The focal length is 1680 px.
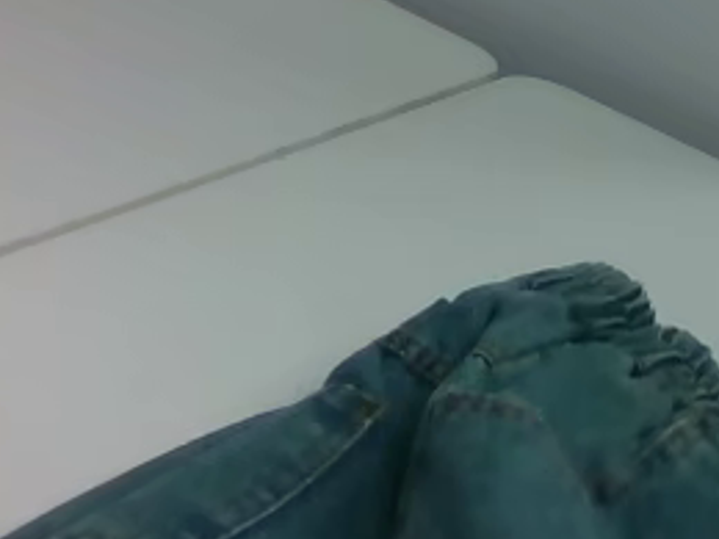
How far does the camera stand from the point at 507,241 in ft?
2.36

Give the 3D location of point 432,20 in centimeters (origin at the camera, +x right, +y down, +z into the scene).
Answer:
(4.3, -14.7, 99.5)

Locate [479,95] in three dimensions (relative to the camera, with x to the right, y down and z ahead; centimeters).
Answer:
(6.2, -9.0, 86.6)

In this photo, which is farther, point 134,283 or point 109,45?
point 109,45

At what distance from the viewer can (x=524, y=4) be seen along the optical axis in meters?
0.96

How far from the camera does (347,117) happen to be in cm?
79.6

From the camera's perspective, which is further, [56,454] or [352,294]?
[352,294]

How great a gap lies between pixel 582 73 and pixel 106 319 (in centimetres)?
44.4

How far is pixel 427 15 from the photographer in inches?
39.09

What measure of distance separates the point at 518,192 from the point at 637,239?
59 millimetres

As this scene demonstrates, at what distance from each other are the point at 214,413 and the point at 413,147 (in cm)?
26.4

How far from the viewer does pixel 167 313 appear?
598 millimetres

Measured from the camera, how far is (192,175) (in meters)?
0.70

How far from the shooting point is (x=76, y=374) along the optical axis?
552 mm

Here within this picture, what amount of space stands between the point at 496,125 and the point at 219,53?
0.454ft

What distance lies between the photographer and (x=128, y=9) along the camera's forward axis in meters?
0.84

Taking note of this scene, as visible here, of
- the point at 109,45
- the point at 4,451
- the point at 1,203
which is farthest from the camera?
the point at 109,45
